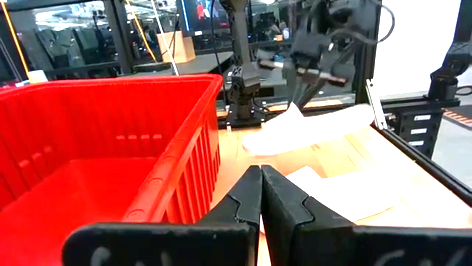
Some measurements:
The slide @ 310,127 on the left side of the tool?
No.
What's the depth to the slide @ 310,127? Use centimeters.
42.9
